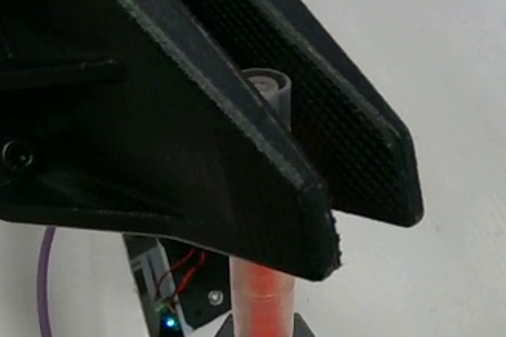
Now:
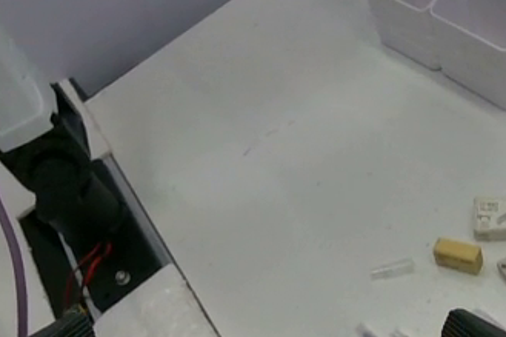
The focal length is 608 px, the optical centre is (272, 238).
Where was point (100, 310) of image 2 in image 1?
[192, 326]
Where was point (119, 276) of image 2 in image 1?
[212, 295]
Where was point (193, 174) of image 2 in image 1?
hidden
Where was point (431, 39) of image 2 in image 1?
out of view
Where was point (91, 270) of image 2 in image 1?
[185, 280]
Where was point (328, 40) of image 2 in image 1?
[472, 28]
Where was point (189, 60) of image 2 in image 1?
hidden
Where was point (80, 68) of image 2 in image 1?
hidden
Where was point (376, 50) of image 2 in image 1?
out of view
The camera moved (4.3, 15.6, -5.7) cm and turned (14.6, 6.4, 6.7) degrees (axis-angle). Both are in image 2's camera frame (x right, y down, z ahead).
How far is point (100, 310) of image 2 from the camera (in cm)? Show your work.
Same point in image 1: (192, 326)
Lens distortion: small
Corrected for the turn = (192, 326) rotated by (-14.6, -6.4, -6.7) degrees = (134, 512)
Parallax in y = 512 - 310 = 202 px
Pixels from centre = 512 - 238 = 274 px
Depth = (focal length * move down - pixels from centre * move ahead) / parallax = (608 * 15.6 - 274 * (-5.7)) / 202 = (9484.8 - (-1561.8)) / 202 = 11046.6 / 202 = 54.7 cm
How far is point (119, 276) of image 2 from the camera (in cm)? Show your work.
Same point in image 1: (212, 295)
Lens distortion: small
Corrected for the turn = (212, 295) rotated by (-14.6, -6.4, -6.7) degrees = (154, 473)
Parallax in y = 473 - 276 = 197 px
Pixels from centre = 473 - 238 = 235 px
Depth = (focal length * move down - pixels from centre * move ahead) / parallax = (608 * 15.6 - 235 * (-5.7)) / 197 = (9484.8 - (-1339.5)) / 197 = 10824.3 / 197 = 54.9 cm
